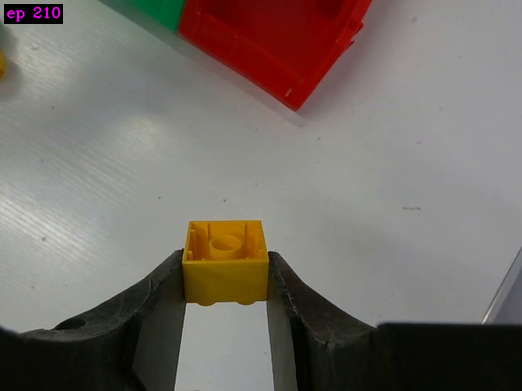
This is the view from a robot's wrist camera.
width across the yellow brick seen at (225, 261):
3.2 centimeters
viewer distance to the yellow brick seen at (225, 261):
13.4 centimeters
